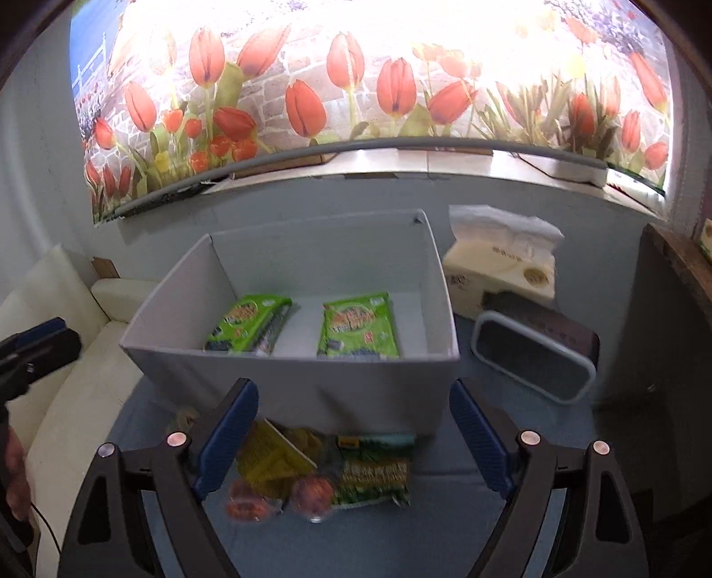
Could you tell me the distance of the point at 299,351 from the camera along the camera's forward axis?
310 millimetres

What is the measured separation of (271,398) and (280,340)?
0.137 m

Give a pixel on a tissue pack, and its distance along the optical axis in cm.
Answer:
(505, 266), 27.0 cm

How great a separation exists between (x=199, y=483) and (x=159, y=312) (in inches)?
10.25

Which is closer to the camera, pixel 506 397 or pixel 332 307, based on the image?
pixel 506 397

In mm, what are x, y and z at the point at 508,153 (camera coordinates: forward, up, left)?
(515, 318, -350)

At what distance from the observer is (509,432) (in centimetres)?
6.8

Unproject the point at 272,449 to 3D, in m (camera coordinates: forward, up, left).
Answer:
(0.191, -0.130, 0.068)

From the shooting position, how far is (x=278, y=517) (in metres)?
0.168

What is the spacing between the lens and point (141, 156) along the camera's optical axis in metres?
0.426

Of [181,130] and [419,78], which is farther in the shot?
[181,130]

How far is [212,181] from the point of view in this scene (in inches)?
21.70

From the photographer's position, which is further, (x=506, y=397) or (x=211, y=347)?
(x=211, y=347)

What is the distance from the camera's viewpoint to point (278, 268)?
1.201 ft

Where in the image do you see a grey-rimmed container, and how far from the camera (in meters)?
(534,360), 0.217 meters

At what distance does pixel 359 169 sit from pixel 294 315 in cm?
27.2

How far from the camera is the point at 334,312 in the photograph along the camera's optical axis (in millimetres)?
311

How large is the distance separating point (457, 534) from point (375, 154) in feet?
1.996

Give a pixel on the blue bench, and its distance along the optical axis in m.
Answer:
(446,536), 0.142 m

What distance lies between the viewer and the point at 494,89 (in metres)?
0.297
